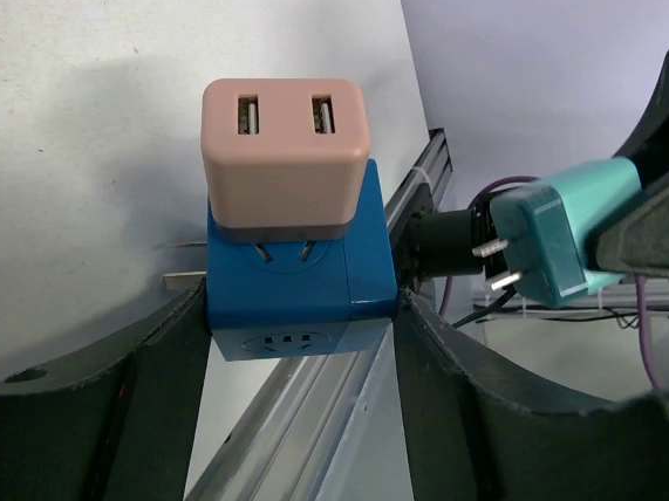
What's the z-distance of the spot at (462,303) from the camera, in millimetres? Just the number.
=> 685
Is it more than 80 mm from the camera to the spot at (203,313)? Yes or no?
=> yes
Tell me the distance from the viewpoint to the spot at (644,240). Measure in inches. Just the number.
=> 6.1
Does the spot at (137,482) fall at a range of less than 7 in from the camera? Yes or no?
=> yes
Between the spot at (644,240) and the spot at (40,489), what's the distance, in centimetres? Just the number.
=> 17.5
